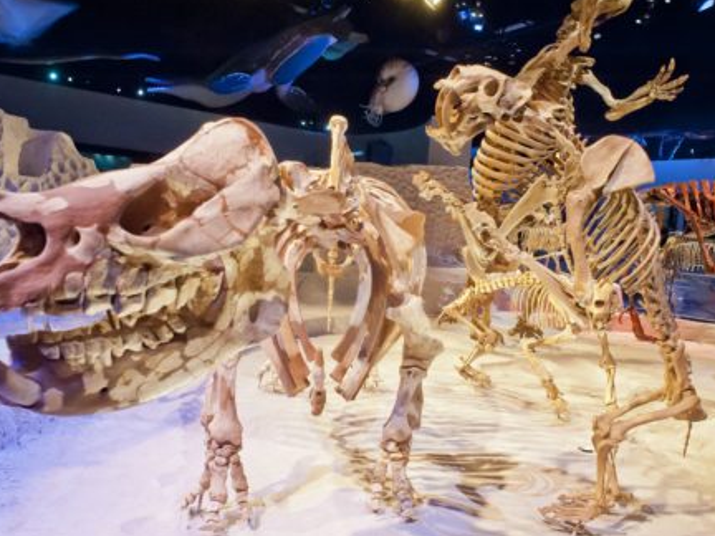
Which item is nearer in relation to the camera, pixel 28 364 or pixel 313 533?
pixel 28 364

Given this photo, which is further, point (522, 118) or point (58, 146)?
point (58, 146)

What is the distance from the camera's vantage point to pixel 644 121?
288 inches

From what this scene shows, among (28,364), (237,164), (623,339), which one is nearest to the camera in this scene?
(28,364)

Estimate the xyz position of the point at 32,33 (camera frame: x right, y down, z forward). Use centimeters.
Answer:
(-289, -210, 508)

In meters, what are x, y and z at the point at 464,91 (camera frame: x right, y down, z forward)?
(0.60, -0.98, 2.94)

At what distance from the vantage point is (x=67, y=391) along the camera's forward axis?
3.97 feet

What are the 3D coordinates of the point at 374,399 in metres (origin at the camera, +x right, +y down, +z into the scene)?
(0.16, 1.11, 4.52)

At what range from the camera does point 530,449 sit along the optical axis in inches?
141

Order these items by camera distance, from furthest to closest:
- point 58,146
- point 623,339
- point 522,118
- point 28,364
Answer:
point 623,339
point 58,146
point 522,118
point 28,364

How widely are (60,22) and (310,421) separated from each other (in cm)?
426

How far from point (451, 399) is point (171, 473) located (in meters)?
2.43

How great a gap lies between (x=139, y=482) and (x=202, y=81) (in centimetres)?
434

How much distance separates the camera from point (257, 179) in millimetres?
1430

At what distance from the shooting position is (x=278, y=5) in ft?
19.9

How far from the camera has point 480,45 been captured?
23.3 ft

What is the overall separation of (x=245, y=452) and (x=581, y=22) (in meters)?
3.54

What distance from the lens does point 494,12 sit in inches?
267

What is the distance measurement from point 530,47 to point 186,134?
4.57 m

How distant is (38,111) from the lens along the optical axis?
5430 millimetres

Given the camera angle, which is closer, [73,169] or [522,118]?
[522,118]

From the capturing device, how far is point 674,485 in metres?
3.08

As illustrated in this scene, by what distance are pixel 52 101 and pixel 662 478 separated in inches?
237
